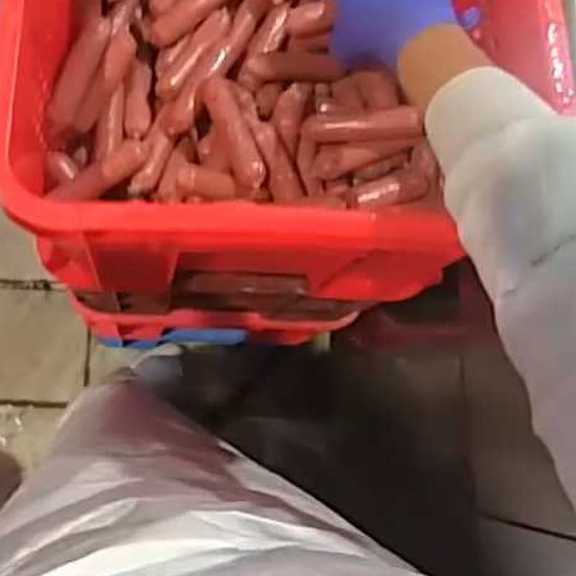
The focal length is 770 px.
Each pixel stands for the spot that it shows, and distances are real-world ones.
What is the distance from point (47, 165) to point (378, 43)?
26.1 centimetres

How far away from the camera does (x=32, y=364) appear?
1.37 m

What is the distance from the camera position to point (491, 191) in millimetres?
388

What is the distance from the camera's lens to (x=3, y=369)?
1.36 metres

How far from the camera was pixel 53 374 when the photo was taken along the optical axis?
137.2 centimetres

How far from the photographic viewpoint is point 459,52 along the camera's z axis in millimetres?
478

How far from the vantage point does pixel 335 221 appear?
1.674 ft

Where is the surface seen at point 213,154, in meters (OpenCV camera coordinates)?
(-0.058, -0.103, 0.585)

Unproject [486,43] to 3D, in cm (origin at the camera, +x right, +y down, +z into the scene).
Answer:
(14.3, -18.0, 56.7)

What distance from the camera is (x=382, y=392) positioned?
99.8 centimetres

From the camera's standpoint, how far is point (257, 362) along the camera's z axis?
137.2cm

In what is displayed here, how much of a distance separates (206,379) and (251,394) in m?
0.09

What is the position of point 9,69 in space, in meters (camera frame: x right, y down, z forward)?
(-0.167, -0.131, 0.431)

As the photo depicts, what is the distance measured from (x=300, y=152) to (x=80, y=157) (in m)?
0.17

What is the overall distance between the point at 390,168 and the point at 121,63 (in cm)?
22.8

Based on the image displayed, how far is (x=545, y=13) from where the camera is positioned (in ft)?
1.66

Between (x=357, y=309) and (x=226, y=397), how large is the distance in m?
0.53
